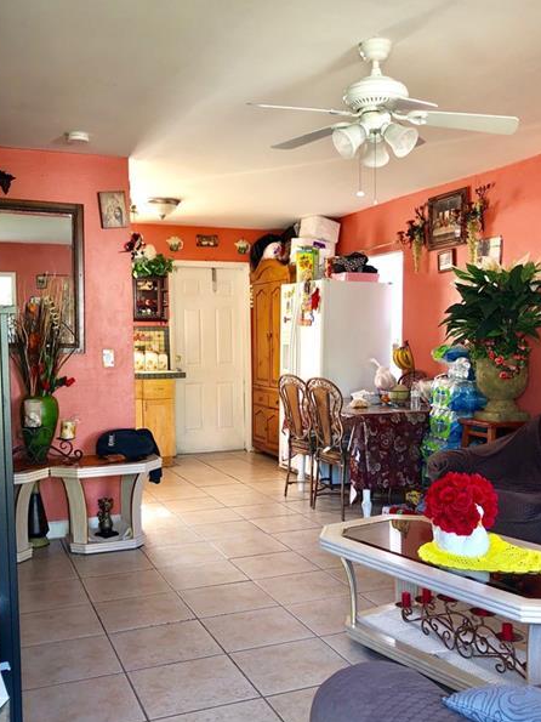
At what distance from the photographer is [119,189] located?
185 inches

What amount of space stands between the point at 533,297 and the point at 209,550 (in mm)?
2479

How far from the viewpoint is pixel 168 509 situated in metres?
5.46

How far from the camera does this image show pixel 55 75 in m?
3.24

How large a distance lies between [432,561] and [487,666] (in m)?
0.44

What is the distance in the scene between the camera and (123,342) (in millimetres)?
4771

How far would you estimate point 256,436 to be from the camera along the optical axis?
26.1ft

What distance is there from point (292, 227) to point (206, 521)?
349 centimetres

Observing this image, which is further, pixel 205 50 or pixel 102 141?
pixel 102 141

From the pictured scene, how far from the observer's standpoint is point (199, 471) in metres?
6.93

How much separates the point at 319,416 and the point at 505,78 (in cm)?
287

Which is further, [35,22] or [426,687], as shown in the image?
[35,22]

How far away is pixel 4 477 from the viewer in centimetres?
182

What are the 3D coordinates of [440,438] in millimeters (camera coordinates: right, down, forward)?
(1152, 525, 4751)

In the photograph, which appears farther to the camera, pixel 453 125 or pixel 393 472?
pixel 393 472

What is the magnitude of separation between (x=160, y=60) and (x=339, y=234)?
416 cm

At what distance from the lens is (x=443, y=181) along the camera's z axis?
5316mm

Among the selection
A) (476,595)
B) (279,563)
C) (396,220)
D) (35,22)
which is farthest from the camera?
(396,220)

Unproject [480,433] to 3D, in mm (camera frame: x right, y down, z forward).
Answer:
(1337, 462, 4458)

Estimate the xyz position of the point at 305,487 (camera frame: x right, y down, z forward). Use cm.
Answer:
(30, 110, 613)

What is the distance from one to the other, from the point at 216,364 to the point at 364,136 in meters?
5.32

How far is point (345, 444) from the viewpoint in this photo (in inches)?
201

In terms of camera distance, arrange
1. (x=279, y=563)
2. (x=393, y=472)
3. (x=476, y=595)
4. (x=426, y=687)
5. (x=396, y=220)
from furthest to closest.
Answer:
(x=396, y=220) > (x=393, y=472) > (x=279, y=563) > (x=476, y=595) > (x=426, y=687)
